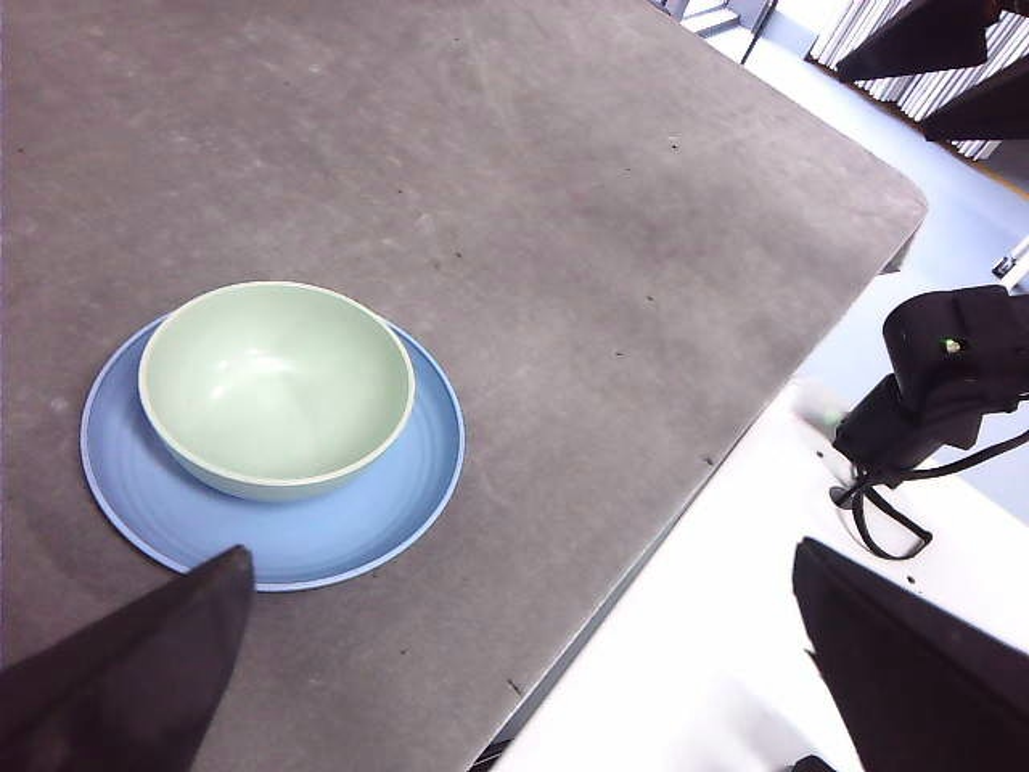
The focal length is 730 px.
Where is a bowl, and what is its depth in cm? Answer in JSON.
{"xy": [277, 385], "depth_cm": 44.4}
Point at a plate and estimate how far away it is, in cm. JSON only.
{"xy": [323, 539], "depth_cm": 39.6}
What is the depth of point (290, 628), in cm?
36.5
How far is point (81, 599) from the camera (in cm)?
34.6
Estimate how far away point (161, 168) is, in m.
0.541
